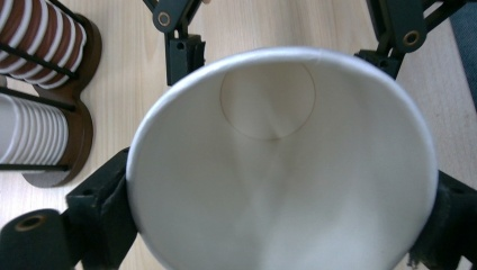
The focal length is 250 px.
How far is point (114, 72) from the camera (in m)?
0.270
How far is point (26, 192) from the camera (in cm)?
28.6
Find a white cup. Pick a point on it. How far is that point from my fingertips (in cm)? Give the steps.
Where the fingertips would meet: at (259, 151), depth ≈ 11.4 cm
White cup: at (312, 210), depth ≈ 9.1 cm
Ahead = object depth − fingertip depth = 9.1 − 11.4 = -2.3 cm
Right of the fingertips ≈ 1.8 cm
Down from the fingertips ≈ 2.1 cm
Distance = √(ahead² + right² + down²) = √((-2.3)² + 1.8² + 2.1²) = 3.6 cm
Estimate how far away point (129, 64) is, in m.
0.264
